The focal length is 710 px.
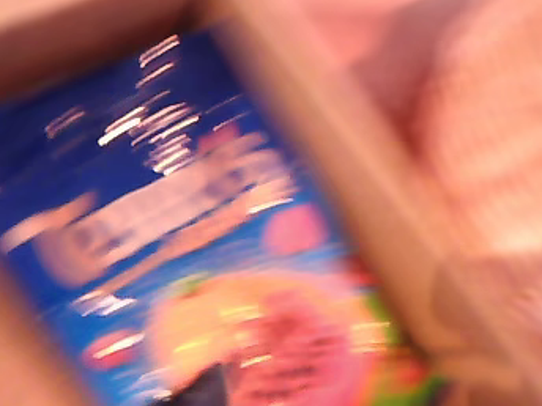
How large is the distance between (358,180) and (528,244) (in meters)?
0.064

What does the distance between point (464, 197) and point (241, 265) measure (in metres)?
0.089

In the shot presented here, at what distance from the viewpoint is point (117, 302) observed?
22.6 centimetres

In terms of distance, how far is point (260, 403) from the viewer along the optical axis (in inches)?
9.11

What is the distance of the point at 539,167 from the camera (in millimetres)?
234

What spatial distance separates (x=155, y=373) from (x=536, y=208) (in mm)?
135

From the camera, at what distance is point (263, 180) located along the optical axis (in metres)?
0.255

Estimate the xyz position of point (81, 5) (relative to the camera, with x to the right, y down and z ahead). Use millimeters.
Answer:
(-58, -61, 234)

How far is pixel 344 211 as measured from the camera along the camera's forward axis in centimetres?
26.6

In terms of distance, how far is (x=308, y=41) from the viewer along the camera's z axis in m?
0.335

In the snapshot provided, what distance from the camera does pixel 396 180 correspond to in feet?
0.822

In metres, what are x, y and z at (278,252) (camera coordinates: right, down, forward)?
(0.002, 0.017, 0.249)

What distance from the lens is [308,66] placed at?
251mm

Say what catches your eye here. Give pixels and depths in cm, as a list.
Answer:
- box wall (328, 155): 25.8 cm
- blue bag (204, 266): 23.8 cm

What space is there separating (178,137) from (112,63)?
0.034m
